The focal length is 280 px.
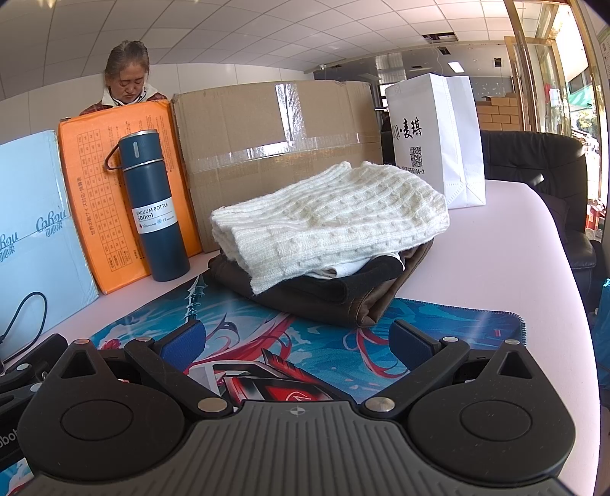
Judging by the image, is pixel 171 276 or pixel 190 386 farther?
pixel 171 276

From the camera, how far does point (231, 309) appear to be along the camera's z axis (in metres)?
0.296

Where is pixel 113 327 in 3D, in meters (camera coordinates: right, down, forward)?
(-0.220, 0.089, 0.286)

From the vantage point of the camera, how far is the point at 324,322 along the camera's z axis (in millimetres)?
243

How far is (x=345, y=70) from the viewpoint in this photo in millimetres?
4887

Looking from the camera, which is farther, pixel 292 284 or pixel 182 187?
pixel 182 187

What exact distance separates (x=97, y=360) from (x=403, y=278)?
0.265 meters

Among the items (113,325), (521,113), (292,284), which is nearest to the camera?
(292,284)

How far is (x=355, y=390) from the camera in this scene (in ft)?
0.555

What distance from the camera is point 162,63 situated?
10.614ft

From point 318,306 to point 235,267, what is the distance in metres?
0.124

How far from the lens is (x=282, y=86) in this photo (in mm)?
461

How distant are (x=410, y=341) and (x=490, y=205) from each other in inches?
20.91

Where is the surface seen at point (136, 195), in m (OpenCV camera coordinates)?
(-0.227, -0.082, 0.356)

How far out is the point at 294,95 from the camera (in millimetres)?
474

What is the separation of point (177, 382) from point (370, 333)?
0.185 metres

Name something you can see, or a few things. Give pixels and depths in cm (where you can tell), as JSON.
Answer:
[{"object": "taped brown cardboard box", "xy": [275, 145], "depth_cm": 48.2}, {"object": "flat brown garment", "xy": [333, 311], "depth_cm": 22.7}, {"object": "cream sweater", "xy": [335, 217]}, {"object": "white paper bag", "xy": [437, 141], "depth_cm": 45.8}, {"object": "printed cloth mat", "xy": [437, 324], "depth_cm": 21.2}, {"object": "matte navy vacuum bottle", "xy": [152, 205], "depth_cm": 36.6}]

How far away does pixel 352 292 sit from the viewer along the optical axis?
0.672 ft
